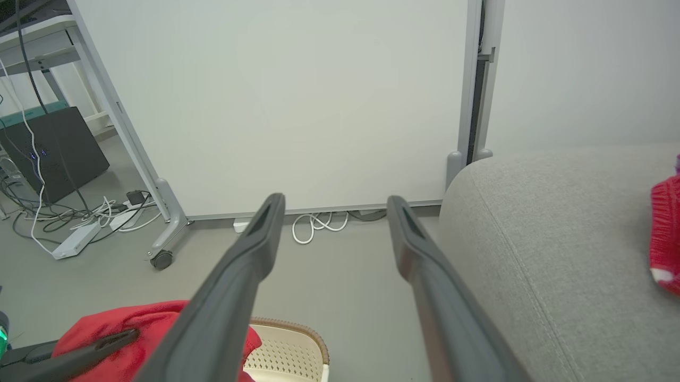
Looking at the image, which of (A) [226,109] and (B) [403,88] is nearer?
(B) [403,88]

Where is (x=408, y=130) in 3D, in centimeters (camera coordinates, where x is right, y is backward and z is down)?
(19.9, -71.7, -16.6)

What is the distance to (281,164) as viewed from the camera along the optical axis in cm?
81.3

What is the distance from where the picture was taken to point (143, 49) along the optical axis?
2.204 feet

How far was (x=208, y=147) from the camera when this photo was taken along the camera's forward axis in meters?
0.806

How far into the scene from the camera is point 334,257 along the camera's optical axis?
2.586 ft

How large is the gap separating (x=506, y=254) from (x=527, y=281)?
1.63 inches

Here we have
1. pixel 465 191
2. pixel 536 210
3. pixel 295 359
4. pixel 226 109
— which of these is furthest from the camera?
pixel 226 109

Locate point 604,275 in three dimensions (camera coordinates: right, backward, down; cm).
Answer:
(23.9, -21.8, 7.6)

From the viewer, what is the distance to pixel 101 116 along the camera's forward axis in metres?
2.609

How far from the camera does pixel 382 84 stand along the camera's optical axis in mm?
660

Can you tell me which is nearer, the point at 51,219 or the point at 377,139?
the point at 377,139

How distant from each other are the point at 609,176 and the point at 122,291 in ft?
3.876

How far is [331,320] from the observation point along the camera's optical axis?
61.2 centimetres

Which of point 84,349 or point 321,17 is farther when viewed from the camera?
point 321,17

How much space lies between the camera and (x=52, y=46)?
2.705ft

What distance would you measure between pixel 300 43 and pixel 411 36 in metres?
0.265

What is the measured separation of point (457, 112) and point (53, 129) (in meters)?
2.278

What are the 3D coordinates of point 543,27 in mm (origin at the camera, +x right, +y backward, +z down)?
(468, -555, -370)

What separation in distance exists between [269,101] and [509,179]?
0.599 m

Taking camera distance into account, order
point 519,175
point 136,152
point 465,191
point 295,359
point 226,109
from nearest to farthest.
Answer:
point 519,175
point 465,191
point 295,359
point 226,109
point 136,152

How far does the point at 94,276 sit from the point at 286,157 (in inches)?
31.75

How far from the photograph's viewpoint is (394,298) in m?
0.635
